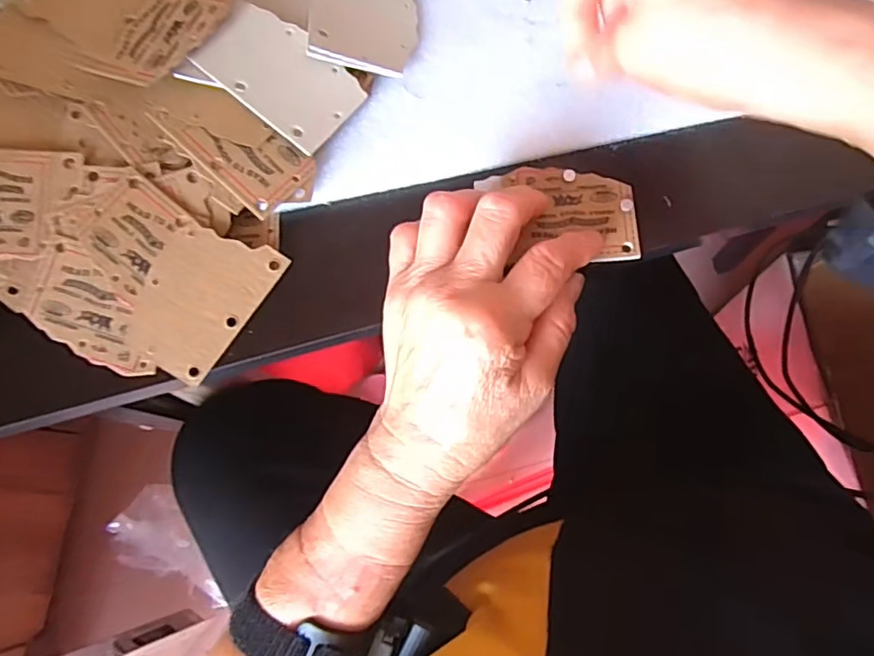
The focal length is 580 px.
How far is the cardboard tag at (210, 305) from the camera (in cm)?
29.8
